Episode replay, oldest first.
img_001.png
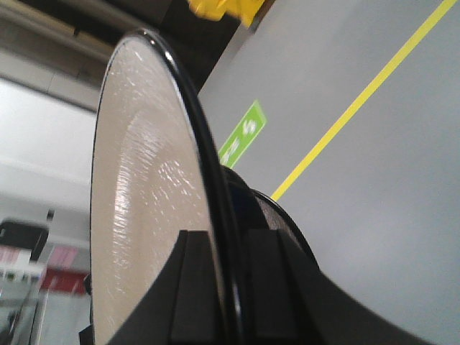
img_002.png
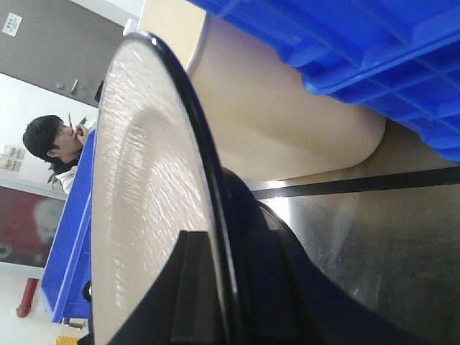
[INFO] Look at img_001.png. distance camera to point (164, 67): 0.116 m.
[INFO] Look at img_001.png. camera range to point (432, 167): 1.189 m.
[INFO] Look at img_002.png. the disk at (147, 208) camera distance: 0.222 m.
